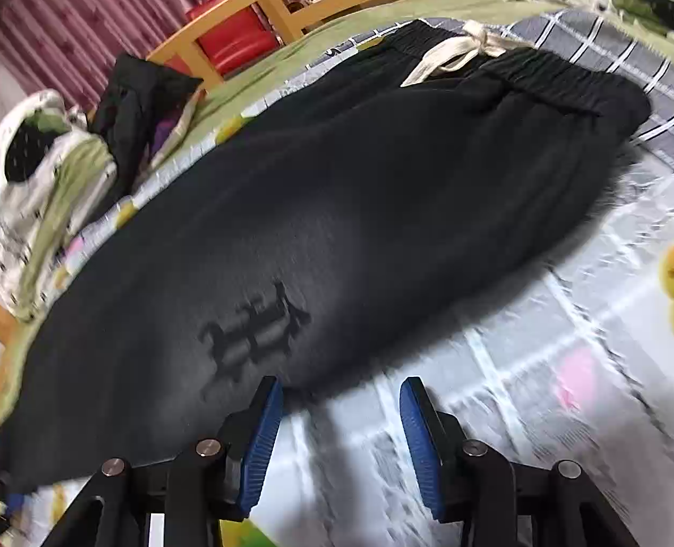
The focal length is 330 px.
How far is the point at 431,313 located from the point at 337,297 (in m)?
0.041

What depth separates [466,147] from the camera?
16.1 centimetres

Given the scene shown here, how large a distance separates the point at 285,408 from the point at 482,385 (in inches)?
3.43

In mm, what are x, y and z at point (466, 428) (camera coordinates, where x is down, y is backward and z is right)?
(54, -99, 46)

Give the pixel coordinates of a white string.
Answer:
(457, 50)

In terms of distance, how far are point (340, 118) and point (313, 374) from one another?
0.173 metres

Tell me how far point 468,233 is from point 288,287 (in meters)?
0.089

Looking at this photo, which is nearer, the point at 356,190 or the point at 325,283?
the point at 325,283

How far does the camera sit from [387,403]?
0.120m

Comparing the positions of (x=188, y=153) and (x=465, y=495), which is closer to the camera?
(x=465, y=495)

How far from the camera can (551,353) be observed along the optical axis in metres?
0.099

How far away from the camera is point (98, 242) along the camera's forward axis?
49.9 cm

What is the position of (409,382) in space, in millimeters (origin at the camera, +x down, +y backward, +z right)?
(36, -104, 24)

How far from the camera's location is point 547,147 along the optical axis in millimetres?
133

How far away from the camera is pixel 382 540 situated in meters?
0.085

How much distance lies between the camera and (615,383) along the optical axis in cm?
7.8

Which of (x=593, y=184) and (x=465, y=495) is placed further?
(x=593, y=184)

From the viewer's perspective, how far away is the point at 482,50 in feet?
0.661
